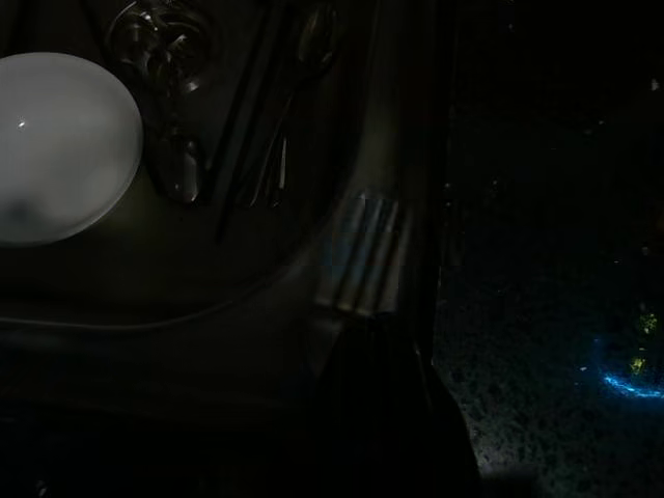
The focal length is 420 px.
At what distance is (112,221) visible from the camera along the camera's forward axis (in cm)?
33.4

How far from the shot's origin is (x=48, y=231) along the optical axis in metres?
0.304

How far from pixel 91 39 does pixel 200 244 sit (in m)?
0.214

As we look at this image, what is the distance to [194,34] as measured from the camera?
1.250 feet

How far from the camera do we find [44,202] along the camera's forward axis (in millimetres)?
311

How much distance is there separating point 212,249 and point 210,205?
37mm

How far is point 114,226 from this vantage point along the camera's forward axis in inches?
13.12

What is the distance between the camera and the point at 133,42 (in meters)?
0.372

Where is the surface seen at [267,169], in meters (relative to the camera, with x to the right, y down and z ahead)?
(-0.060, -0.068, 0.354)

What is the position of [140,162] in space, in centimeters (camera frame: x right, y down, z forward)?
(-16.4, -7.3, 34.5)

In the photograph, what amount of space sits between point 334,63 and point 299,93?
0.130 ft

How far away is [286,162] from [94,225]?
0.162m

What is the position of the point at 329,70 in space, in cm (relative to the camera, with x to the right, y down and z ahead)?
(-0.8, -15.6, 36.0)

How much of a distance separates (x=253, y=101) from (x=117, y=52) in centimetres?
13.0

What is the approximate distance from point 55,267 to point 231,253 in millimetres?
136

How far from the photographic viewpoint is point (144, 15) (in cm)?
37.9

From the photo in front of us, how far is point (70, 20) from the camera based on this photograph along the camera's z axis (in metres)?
0.369

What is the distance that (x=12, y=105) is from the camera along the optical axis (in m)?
0.315
